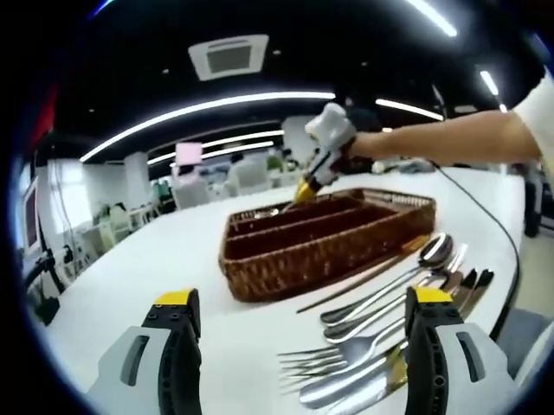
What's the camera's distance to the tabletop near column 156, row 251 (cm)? Its depth is about 36 centimeters.
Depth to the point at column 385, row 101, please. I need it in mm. Estimated at 3042 millimeters.
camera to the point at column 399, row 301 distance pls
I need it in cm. Maybe 14 centimeters.
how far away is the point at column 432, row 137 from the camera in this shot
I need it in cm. The camera is 23 centimeters from the point at column 432, row 137.
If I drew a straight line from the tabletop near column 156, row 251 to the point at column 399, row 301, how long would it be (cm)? approx 50 centimeters
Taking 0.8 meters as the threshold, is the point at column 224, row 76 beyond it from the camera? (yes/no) yes
